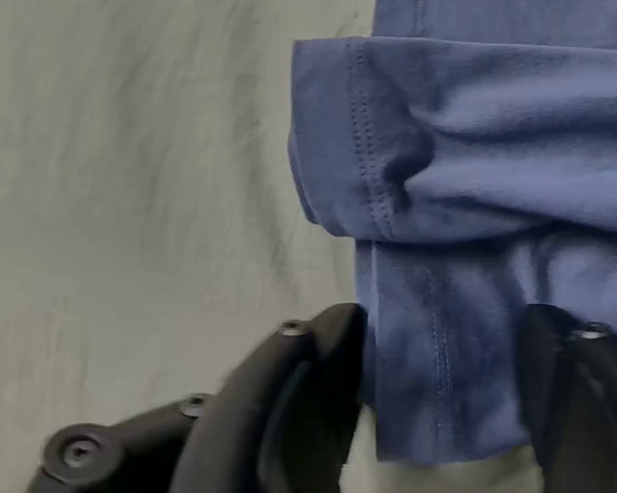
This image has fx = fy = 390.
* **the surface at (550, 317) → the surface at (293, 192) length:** 9.4 cm.
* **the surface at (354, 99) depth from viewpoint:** 13.0 cm.
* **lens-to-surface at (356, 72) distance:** 12.8 cm.
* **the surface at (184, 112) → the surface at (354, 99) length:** 7.2 cm.
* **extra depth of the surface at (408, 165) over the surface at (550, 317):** 2.1 cm.
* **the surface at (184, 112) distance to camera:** 15.3 cm.
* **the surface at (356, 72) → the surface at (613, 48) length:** 9.4 cm.
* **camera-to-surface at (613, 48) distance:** 8.8 cm.
